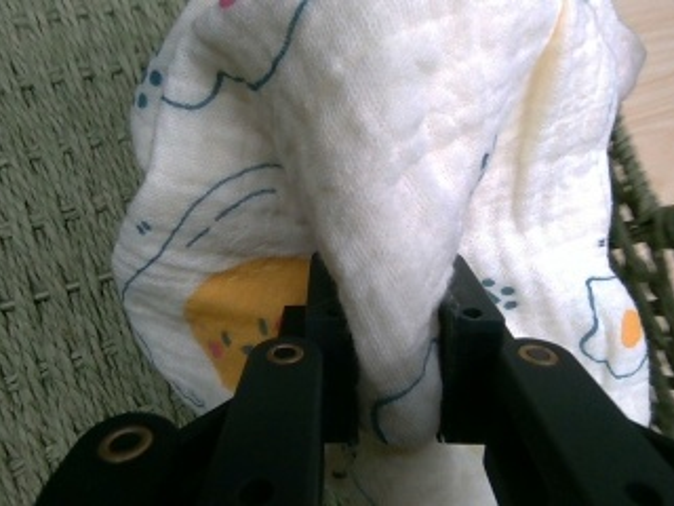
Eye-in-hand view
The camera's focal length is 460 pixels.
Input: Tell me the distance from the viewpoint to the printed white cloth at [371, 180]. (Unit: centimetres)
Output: 8.0 cm.
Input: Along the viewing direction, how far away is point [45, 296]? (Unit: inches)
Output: 6.3 in.
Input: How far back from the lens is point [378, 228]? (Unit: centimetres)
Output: 7.9 cm.
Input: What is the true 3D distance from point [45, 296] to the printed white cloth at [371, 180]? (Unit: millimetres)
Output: 136 mm.
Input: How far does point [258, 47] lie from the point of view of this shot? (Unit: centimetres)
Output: 8.4 cm.
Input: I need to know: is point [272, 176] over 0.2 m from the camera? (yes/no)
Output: No.
